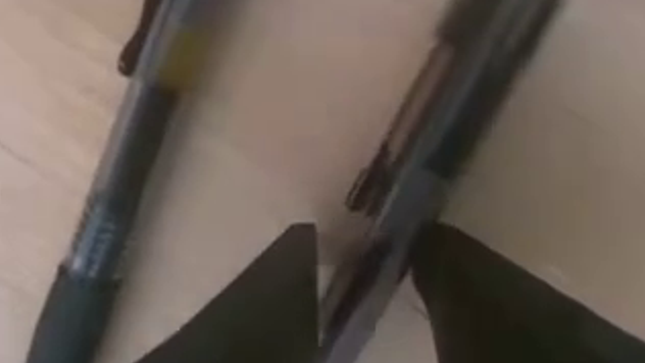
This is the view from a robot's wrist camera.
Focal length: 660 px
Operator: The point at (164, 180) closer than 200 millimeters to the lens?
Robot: Yes
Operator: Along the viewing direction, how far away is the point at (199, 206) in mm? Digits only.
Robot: 92
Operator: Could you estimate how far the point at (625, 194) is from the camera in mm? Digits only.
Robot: 85
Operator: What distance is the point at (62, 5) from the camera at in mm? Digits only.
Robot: 89
